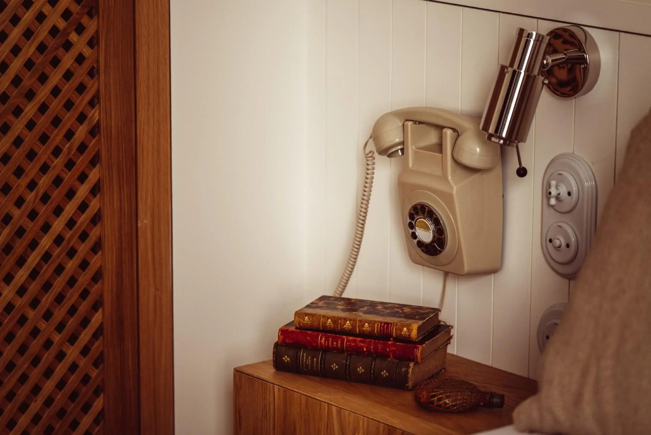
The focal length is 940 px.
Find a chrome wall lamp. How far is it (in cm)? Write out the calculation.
Pixel: (535, 72)
Opposite edges: (487, 137), (584, 29)
Size in the image = √((584 − 487)² + (137 − 29)²) = 145 px
True size ≈ 17.9 cm
Distance = focal length × true size / size in the image = 940 × 17.9 / 145 = 116.0 cm
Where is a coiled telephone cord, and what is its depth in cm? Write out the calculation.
Pixel: (362, 225)
Opposite edges: (340, 297), (366, 139)
Size in the image = √((366 − 340)² + (297 − 139)²) = 160 px
True size ≈ 25.0 cm
Distance = focal length × true size / size in the image = 940 × 25.0 / 160 = 146.9 cm
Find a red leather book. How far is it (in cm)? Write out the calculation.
Pixel: (366, 342)
Opposite edges: (278, 338), (446, 341)
Size in the image = √((446 − 278)² + (341 − 338)²) = 168 px
True size ≈ 22.3 cm
Distance = focal length × true size / size in the image = 940 × 22.3 / 168 = 124.8 cm
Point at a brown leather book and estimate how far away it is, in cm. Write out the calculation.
Pixel: (359, 366)
Opposite edges: (273, 359), (444, 367)
Size in the image = √((444 − 273)² + (367 − 359)²) = 171 px
True size ≈ 22.7 cm
Distance = focal length × true size / size in the image = 940 × 22.7 / 171 = 124.8 cm
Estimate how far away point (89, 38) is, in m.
1.487
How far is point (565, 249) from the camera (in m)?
1.214
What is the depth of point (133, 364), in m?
1.536
